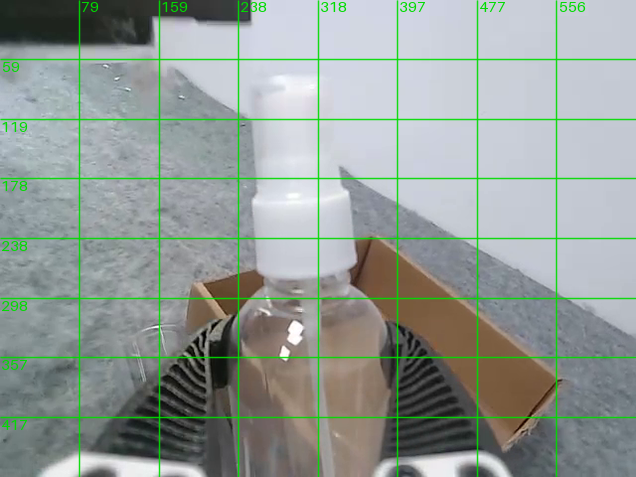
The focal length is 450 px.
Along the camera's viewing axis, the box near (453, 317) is 32.4 cm out.
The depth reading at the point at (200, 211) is 43.7 cm.
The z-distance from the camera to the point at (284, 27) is 55.7 cm.
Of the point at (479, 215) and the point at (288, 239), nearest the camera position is the point at (288, 239).
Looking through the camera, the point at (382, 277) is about 36.8 cm away.
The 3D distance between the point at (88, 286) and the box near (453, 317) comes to 26.5 cm.
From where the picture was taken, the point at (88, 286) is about 32.6 cm away.
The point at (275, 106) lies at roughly 9.2 cm from the camera.
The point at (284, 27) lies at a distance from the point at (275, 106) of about 52.3 cm.
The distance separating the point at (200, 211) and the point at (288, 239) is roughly 35.9 cm.
